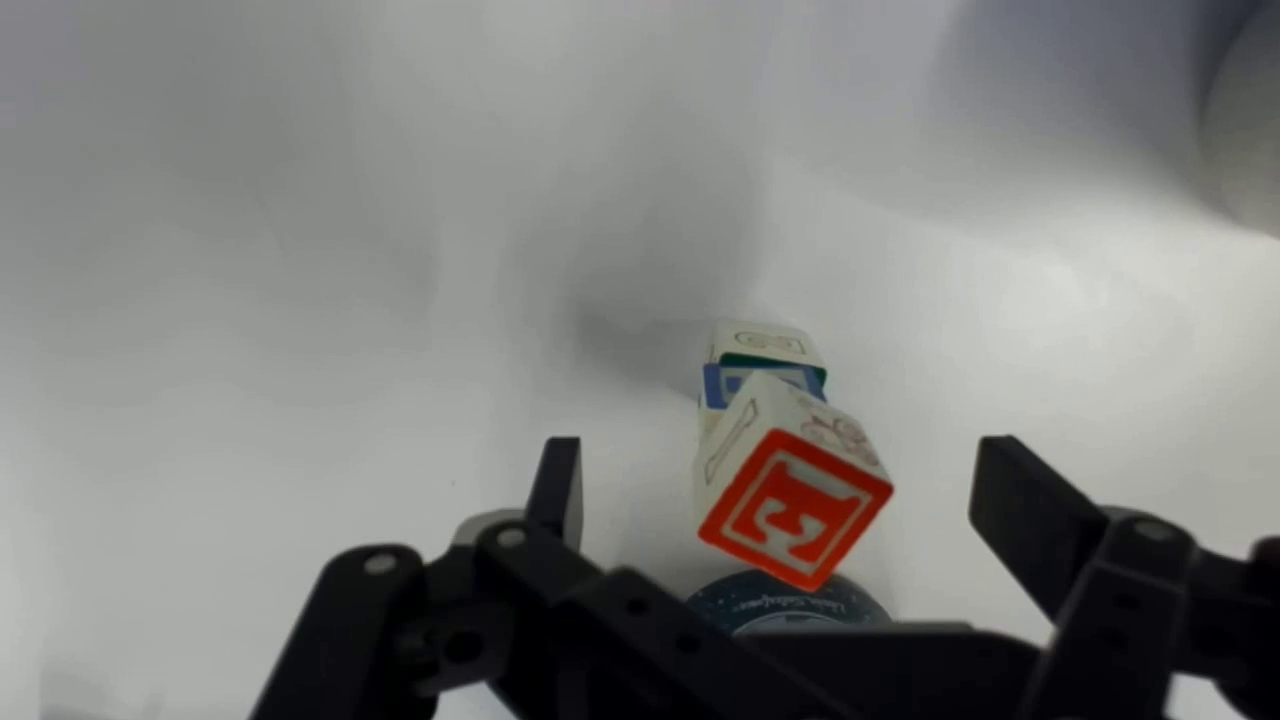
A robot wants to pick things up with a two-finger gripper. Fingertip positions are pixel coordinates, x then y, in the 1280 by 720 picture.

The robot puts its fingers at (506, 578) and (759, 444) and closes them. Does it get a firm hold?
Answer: No

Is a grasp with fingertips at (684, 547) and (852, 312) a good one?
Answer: Yes

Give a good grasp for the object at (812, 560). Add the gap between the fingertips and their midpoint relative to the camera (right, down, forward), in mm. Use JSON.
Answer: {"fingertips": [[636, 510], [925, 379]], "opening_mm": 76, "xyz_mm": [31, 20, 177]}

